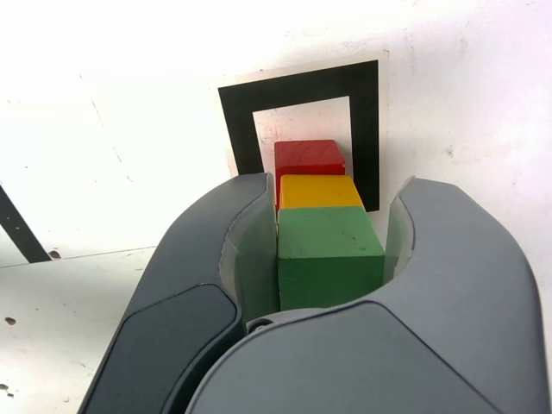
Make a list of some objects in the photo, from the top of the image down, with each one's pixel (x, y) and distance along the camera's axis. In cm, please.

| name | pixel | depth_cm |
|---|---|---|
| red block | [317, 157] | 20.1 |
| yellow block | [297, 191] | 17.1 |

